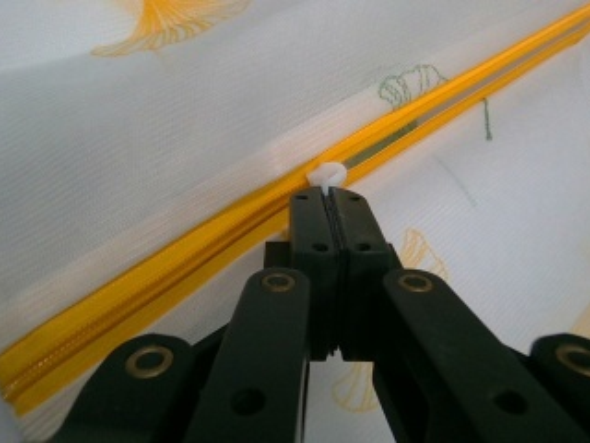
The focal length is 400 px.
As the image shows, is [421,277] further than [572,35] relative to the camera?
No

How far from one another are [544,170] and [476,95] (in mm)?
44

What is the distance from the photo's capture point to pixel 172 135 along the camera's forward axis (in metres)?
0.124

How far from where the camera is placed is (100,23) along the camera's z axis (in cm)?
12.1

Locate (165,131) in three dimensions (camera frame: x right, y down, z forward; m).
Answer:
(-0.041, -0.028, 0.125)

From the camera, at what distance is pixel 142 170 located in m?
0.099

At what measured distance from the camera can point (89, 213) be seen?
0.093 meters

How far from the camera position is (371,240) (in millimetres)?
82

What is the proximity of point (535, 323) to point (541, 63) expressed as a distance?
0.413 feet

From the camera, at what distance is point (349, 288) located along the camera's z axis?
0.080 m

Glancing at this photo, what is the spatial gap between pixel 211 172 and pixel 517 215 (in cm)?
13.1

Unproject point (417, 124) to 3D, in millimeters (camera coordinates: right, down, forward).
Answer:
(45, -36, 146)

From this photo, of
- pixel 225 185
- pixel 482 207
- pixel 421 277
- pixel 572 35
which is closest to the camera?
pixel 421 277

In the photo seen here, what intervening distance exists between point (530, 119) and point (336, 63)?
9.1 cm

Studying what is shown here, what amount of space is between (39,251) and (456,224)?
4.92 inches

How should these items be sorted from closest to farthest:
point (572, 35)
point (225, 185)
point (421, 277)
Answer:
1. point (421, 277)
2. point (225, 185)
3. point (572, 35)

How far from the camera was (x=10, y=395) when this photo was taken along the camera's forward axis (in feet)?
0.271

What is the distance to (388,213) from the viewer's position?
129 mm

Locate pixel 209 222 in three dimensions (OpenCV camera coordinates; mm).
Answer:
(-22, 0, 103)

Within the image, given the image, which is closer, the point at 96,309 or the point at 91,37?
the point at 96,309

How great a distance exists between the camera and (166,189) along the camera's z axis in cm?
10.0

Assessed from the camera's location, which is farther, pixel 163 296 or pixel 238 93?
pixel 238 93
